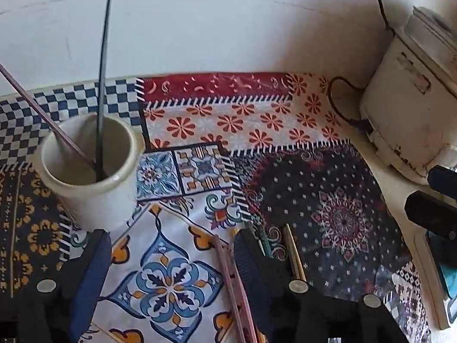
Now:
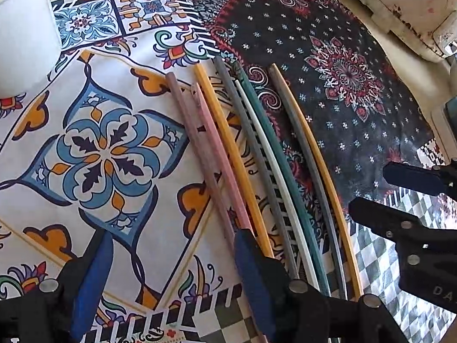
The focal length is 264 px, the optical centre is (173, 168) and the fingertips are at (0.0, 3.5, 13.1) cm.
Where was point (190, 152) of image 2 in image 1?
[224, 291]
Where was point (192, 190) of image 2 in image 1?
[222, 315]
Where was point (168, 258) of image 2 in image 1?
out of view
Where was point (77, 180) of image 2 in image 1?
[150, 303]
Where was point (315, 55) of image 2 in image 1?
[320, 209]
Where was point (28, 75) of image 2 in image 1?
[115, 222]
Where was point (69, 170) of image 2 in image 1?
[144, 296]
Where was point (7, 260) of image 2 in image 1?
out of view
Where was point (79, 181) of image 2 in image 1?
[151, 304]
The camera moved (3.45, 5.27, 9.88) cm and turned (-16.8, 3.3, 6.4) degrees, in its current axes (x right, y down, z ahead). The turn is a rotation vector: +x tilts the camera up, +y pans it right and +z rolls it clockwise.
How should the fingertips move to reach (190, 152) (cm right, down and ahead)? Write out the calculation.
Same point in image 1: (224, 291)
Lens distortion: too large to triangulate
Estimated depth ≈ 16.8 cm
Right of the camera = (x - centre x) * depth / focal length = (190 - 173) * 16.8 / 264 = 1.1 cm
Down from the camera = (y - centre y) * depth / focal length = (152 - 168) * 16.8 / 264 = -1.0 cm
Offset = (right, down, depth) - fingertips = (1.1, -1.0, 16.8) - (0.0, 3.5, 13.1) = (1.1, -4.5, 3.7) cm
If I closed now, would that point be between the fingertips? no
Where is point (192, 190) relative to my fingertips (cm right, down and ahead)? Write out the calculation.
Same point in image 1: (222, 315)
Lens distortion: too large to triangulate
Estimated depth ≈ 16.0 cm
Right of the camera = (x - centre x) * depth / focal length = (192 - 173) * 16.0 / 264 = 1.2 cm
Down from the camera = (y - centre y) * depth / focal length = (190 - 168) * 16.0 / 264 = 1.3 cm
Offset = (right, down, depth) - fingertips = (1.2, 1.3, 16.0) - (0.0, 3.5, 13.1) = (1.2, -2.2, 2.9) cm
If I closed now, would that point be between the fingertips? no
